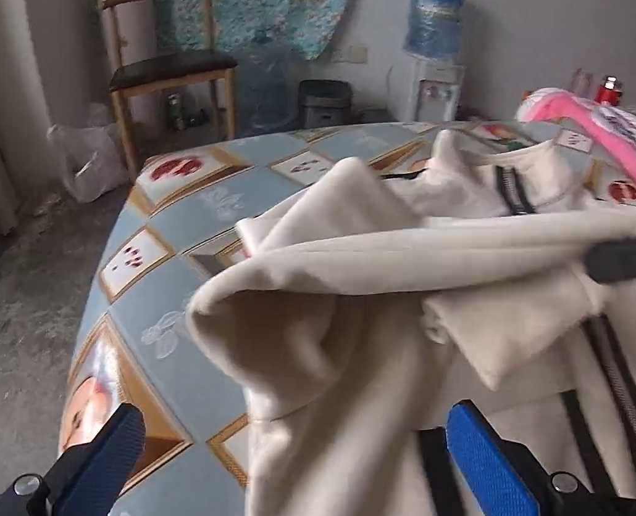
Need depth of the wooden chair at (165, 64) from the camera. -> Around 111.0 cm
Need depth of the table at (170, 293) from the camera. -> Around 25.7 cm
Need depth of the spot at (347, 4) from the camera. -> Around 151.0 cm
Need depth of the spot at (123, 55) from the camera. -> Around 123.9 cm
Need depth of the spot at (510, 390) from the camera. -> Around 19.2 cm
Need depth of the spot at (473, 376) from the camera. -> Around 20.3 cm
